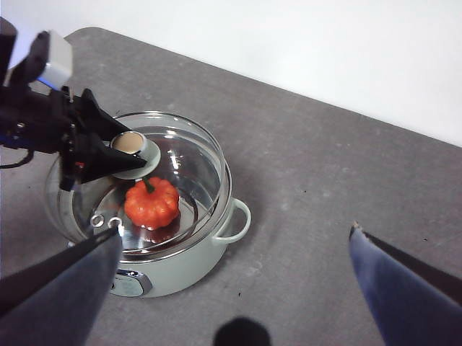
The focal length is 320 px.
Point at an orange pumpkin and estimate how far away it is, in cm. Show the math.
Location: (151, 202)
Opposite edges: (125, 212), (179, 196)
Span in the image = sqrt((179 - 125)^2 + (212 - 196)^2) = 56 px
Physical span: about 8.1 cm
Distance from the camera = focal length * physical span / span in the image = 320 * 8.1 / 56 = 46.3 cm
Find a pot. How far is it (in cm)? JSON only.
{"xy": [195, 267], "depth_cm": 44.8}
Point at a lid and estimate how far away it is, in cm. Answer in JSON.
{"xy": [188, 154], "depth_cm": 51.7}
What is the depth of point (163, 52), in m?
0.91
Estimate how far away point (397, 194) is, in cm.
64.3
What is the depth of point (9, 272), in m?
0.50
